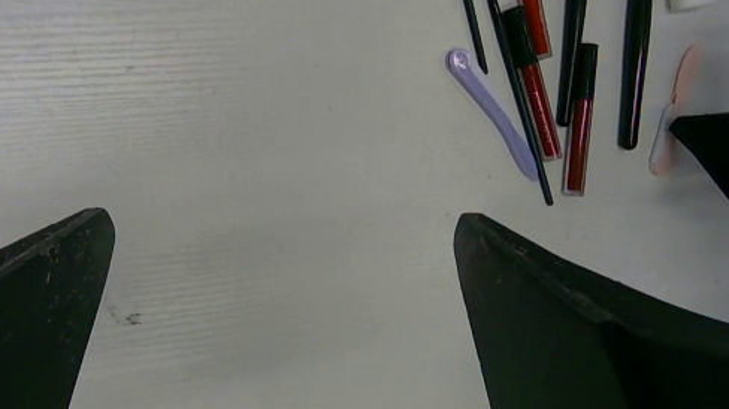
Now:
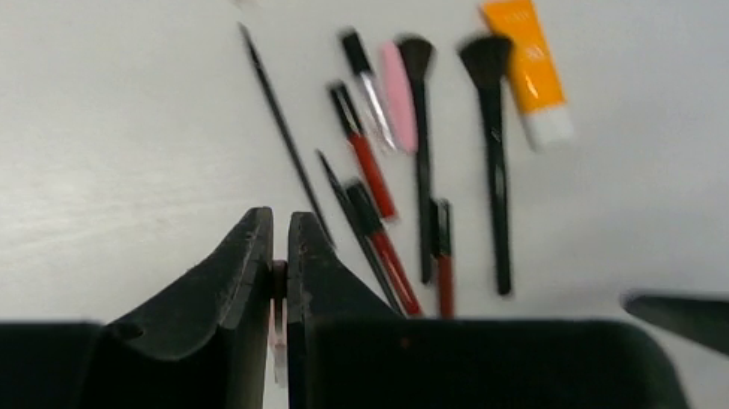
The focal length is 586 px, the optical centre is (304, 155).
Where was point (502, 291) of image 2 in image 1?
[625, 144]
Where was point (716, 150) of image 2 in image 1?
out of view
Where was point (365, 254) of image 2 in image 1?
[512, 86]
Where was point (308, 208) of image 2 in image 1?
[468, 29]
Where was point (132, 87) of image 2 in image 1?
out of view
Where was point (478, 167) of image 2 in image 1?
[622, 19]
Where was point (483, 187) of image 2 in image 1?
[623, 39]
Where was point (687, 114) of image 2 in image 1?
out of view
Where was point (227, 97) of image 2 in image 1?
out of view
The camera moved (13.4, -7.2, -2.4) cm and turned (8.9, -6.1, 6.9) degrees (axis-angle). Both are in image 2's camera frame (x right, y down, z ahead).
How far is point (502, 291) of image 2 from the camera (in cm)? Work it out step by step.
In image 1: (625, 144)
Lens distortion: small
Corrected for the turn = (625, 144) rotated by (-8.9, 6.1, -6.9) degrees = (715, 192)
Shift in x = 715 - 502 = 213 px
Pixels from centre = 715 - 304 = 411 px
Depth = (focal length * move right - pixels from centre * move ahead) / shift = (586 * 13.4 - 411 * (-2.4)) / 213 = (7852.4 - (-986.4)) / 213 = 8838.8 / 213 = 41.5 cm
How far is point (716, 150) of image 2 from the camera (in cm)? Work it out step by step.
In image 1: out of view, so can't triangulate
Estimated depth ≈ 47.3 cm
